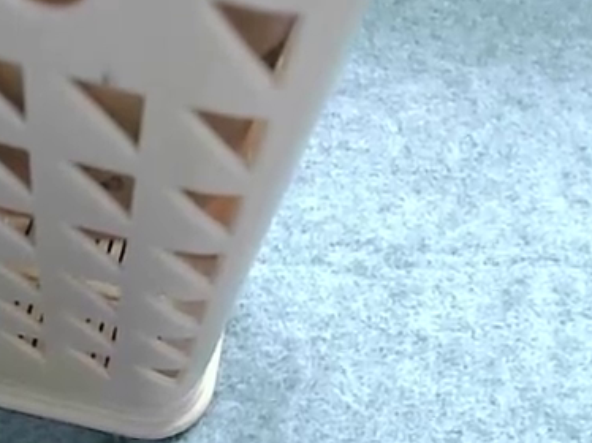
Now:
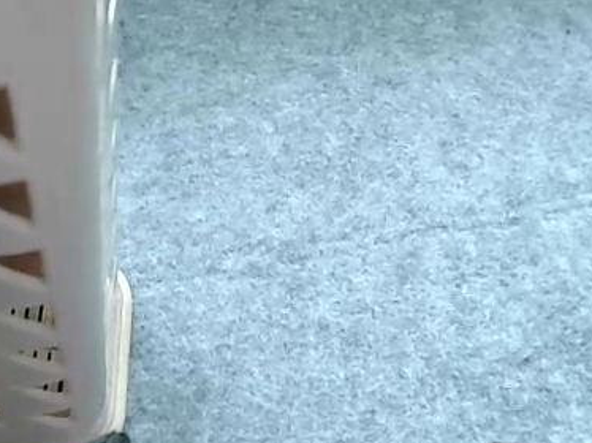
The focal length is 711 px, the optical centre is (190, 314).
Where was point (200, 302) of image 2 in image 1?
[301, 291]
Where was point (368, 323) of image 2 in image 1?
[466, 343]
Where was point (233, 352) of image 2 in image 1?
[328, 346]
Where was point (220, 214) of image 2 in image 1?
[333, 205]
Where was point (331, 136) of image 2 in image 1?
[454, 147]
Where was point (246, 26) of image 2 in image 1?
[382, 18]
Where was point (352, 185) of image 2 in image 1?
[468, 201]
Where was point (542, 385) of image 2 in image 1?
out of view
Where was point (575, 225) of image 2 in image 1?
out of view
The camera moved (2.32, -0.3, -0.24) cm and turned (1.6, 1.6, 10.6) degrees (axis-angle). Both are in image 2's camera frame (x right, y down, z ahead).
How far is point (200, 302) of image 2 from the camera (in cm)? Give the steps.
Same point in image 1: (301, 291)
Lens distortion: small
Corrected for the turn = (301, 291) rotated by (-1.6, -1.6, -10.6) degrees = (277, 293)
Parallax in x = 277 - 200 = 77 px
Pixels from centre = 277 - 190 = 87 px
Depth = (focal length · move right - pixels from centre · move ahead) / parallax = (711 · 2.32 - 87 · (-0.24)) / 77 = (1649.52 - (-20.88)) / 77 = 1670.4 / 77 = 21.7 cm
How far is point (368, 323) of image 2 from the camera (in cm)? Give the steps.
Same point in image 1: (466, 343)
Lens distortion: small
Corrected for the turn = (466, 343) rotated by (-1.6, -1.6, -10.6) degrees = (446, 313)
Parallax in x = 446 - 368 = 78 px
Pixels from centre = 446 - 190 = 256 px
Depth = (focal length · move right - pixels from centre · move ahead) / parallax = (711 · 2.32 - 256 · (-0.24)) / 78 = (1649.52 - (-61.44)) / 78 = 1710.96 / 78 = 21.9 cm
